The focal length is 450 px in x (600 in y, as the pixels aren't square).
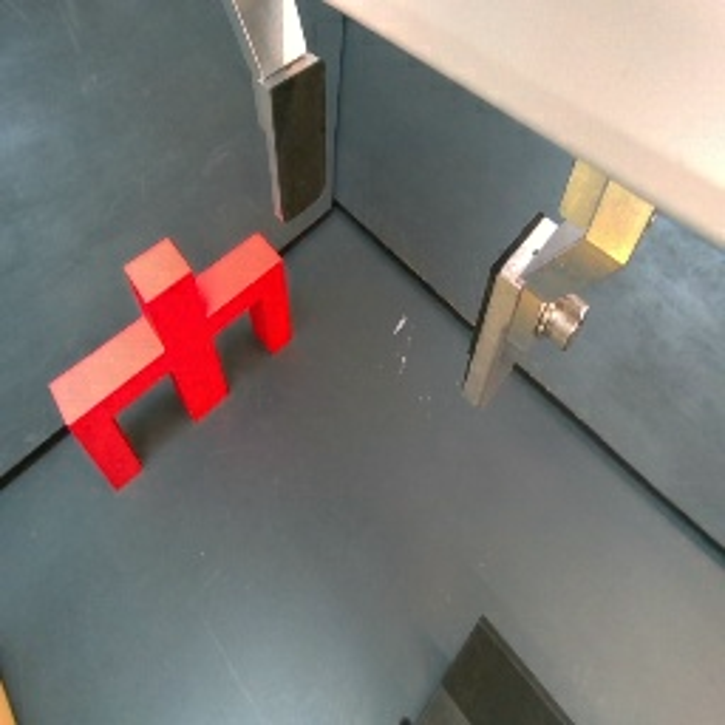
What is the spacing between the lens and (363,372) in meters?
0.357

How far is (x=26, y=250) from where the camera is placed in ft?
1.009

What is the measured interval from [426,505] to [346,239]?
0.696 feet

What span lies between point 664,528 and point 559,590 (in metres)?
0.085

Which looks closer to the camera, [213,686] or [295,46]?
[295,46]

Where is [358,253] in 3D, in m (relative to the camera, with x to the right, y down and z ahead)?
(0.004, -0.079, 0.419)

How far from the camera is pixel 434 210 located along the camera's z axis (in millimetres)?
388

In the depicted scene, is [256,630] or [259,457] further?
[259,457]

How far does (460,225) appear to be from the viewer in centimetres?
37.6

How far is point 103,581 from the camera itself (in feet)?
0.923

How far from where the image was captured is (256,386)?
0.351m

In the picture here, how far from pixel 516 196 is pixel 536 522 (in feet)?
0.618

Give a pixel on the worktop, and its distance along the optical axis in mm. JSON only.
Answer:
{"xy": [429, 539], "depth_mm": 295}

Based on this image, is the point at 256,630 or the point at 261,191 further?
the point at 261,191

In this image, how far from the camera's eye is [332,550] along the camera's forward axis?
29.1 centimetres

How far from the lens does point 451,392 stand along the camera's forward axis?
1.142ft

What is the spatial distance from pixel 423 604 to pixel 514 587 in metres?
0.059

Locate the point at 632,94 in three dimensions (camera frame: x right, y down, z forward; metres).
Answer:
(0.036, -0.026, 0.057)
